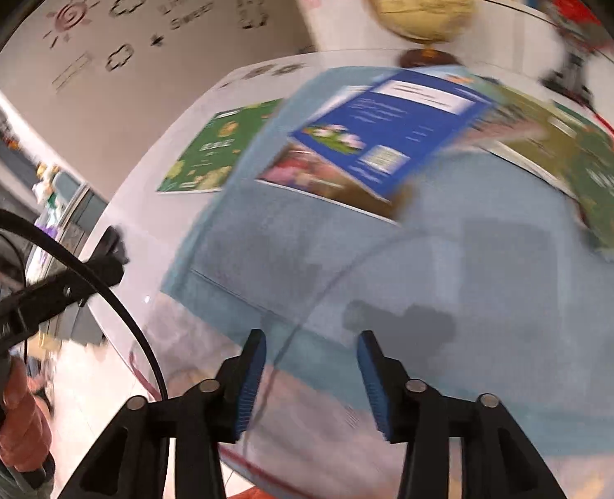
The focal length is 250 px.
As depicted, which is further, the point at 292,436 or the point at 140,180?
the point at 140,180

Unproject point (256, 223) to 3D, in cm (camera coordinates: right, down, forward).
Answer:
(-4.9, -2.5, 24.8)

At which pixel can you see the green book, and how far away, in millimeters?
(220, 149), 363 millimeters

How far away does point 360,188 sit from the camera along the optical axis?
0.226 m

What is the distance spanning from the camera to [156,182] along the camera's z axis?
15.75 inches

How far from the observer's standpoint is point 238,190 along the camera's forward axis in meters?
0.285

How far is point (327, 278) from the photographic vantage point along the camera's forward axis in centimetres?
19.7

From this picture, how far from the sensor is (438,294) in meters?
0.165

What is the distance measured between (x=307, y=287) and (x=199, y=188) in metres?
0.228

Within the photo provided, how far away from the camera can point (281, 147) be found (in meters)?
0.300

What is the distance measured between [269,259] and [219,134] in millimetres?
301

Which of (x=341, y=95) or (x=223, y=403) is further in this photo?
(x=341, y=95)

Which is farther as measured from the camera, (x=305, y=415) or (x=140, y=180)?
(x=140, y=180)

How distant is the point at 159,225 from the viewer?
0.320 meters

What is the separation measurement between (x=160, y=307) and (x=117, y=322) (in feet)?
0.330

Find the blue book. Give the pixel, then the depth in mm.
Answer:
(393, 124), 246 mm

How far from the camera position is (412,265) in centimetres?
18.1

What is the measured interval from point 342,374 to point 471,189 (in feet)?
0.644

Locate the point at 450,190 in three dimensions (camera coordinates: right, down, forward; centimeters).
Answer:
(13.1, -5.7, 20.3)
